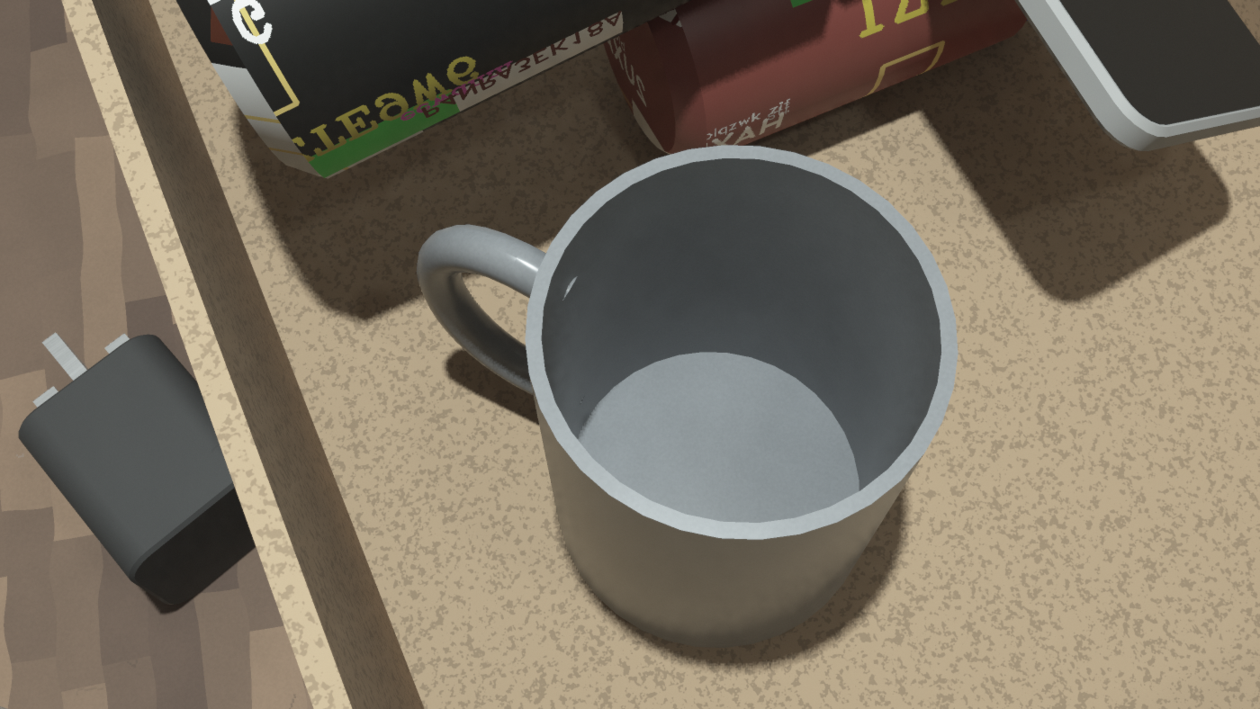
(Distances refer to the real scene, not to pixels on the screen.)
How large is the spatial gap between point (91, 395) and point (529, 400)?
107 mm

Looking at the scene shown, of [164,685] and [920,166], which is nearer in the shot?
[164,685]

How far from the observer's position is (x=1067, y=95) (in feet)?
1.248

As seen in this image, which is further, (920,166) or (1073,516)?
(920,166)

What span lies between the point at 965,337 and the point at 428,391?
0.144 meters

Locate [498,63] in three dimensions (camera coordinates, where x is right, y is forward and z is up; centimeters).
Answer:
(-2.7, 26.9, 6.0)

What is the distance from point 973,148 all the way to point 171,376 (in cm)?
22.7

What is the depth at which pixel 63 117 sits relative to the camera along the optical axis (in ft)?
1.257

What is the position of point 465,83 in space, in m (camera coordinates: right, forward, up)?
(-0.034, 0.270, 0.056)

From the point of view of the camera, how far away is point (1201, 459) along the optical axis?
0.336 metres

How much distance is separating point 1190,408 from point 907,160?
0.102 metres

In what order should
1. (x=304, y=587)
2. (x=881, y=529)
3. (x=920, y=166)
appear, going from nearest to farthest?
(x=304, y=587), (x=881, y=529), (x=920, y=166)

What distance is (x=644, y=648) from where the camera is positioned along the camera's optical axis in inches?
12.52

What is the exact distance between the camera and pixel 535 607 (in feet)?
1.057

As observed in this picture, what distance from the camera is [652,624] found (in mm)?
309

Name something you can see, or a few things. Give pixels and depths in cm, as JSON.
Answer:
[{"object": "plug", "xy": [141, 465], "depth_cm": 30.1}]

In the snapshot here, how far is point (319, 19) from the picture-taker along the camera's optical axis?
24.7 cm

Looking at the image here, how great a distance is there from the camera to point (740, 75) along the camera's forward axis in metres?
0.324
